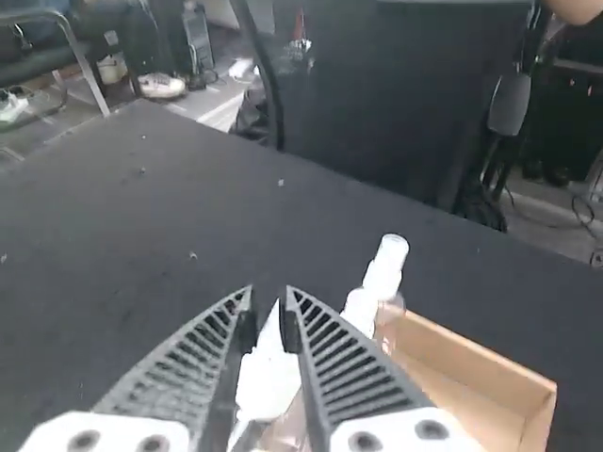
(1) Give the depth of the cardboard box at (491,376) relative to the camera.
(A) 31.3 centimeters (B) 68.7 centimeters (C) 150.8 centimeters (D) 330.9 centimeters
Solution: A
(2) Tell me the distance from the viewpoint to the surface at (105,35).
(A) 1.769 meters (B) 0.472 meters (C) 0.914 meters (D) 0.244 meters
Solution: A
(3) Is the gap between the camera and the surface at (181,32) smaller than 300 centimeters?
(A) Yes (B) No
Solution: A
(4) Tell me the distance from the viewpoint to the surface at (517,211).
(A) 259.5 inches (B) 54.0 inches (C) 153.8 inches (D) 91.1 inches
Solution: B
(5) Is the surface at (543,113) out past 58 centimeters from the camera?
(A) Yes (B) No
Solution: A
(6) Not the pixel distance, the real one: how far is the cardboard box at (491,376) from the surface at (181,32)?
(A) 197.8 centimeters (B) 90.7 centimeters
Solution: A
